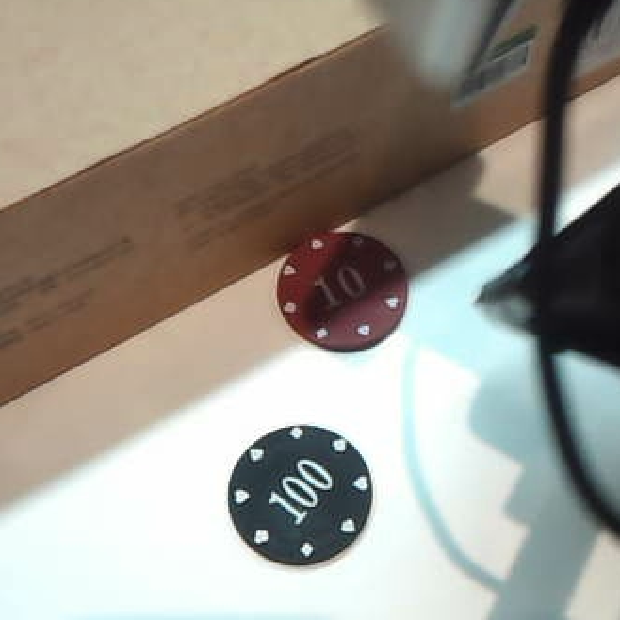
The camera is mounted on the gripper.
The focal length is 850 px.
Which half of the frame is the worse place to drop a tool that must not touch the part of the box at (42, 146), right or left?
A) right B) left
B)
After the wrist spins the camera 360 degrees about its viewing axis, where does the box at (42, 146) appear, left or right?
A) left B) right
A)
